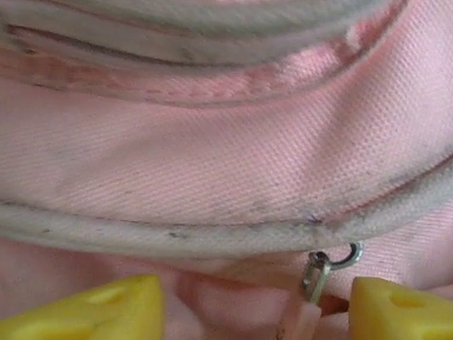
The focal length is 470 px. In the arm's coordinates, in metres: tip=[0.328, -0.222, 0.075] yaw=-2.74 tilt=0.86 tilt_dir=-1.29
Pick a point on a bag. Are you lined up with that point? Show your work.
Bag: pixel (399, 65)
Spot straight below the gripper: (253, 302)
Gap right in the image ≈ 0.021 m
Gap up in the image ≈ 0.037 m
Image right, in the arm's axes = (cos(yaw), sin(yaw)) = (cos(-2.74), sin(-2.74)) = (-0.920, -0.391)
Image up, in the arm's axes = (-sin(yaw), cos(yaw)) = (0.391, -0.920)
Move = gap right × image right + gap up × image up = 0.021 × (-0.920, -0.391) + 0.037 × (0.391, -0.920) = (-0.005, -0.042) m
Target = tip + move = (0.328, -0.222) + (-0.005, -0.042) = (0.323, -0.264) m
Distance to move = √((-0.005)² + (-0.042)²) = 0.042 m
Lined up (within 0.02 m)? 0.042 ≥ 0.02, so no
